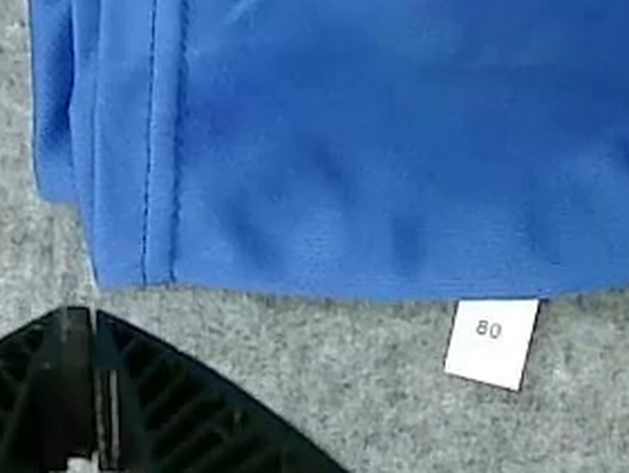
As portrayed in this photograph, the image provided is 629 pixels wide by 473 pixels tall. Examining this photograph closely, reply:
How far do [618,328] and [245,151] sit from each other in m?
0.08

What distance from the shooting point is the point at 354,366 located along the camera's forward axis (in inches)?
8.82

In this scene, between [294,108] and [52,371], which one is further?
[294,108]

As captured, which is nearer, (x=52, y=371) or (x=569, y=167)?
(x=52, y=371)

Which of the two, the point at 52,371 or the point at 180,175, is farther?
the point at 180,175

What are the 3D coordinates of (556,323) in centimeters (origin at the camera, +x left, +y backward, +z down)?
(-4.8, -22.2, 1.7)

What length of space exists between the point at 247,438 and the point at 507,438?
131 mm

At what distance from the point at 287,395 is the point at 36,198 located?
0.07m

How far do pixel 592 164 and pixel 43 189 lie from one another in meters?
0.11

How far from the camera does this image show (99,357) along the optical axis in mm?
125

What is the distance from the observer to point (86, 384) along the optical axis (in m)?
0.12

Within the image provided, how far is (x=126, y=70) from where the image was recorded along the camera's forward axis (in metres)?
0.20

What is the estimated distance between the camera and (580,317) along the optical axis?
0.22 meters

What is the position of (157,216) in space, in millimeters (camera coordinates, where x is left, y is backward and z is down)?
(31, -205, -4)

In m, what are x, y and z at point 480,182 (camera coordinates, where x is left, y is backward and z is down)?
(-0.032, -0.209, -0.011)

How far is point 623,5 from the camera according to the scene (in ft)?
0.67

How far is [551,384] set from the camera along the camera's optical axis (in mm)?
225

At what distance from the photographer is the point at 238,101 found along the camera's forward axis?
0.20 m

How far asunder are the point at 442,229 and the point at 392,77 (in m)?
0.03

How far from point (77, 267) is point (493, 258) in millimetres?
86

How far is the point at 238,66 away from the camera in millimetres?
202
